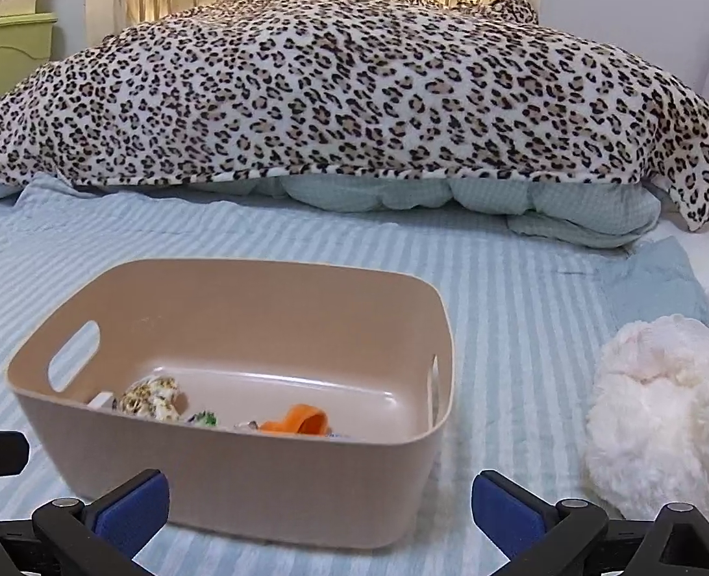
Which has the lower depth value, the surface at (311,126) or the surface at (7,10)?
The surface at (311,126).

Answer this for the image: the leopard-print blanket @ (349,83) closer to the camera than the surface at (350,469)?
No.

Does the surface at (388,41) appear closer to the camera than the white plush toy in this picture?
No.

